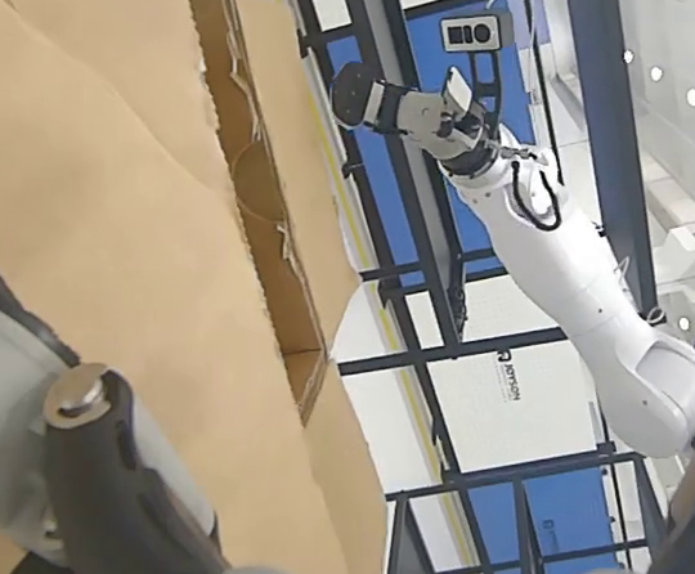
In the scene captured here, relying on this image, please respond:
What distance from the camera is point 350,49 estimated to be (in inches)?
118.14

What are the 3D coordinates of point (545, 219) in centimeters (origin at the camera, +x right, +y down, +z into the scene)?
(19.2, -6.5, 58.1)

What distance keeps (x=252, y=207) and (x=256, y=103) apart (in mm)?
61

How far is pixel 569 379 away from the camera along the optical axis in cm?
377.9

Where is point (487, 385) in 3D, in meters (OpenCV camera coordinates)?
(0.876, 0.621, 3.885)

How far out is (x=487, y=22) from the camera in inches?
21.44

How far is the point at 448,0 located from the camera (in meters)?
2.787

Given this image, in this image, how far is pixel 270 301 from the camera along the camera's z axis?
0.395 metres

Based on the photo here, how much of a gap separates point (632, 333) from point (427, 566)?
1.581 metres

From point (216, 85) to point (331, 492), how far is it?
0.229 meters

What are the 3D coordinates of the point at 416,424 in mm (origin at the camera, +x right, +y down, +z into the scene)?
(413, 814, 3759)

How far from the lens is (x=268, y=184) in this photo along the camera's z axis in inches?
14.33

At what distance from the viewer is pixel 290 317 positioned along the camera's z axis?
1.302ft

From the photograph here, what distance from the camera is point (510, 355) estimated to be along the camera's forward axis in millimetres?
3751

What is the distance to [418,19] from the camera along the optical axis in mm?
2855

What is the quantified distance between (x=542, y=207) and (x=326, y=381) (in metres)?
0.310

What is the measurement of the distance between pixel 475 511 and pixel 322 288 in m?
4.417
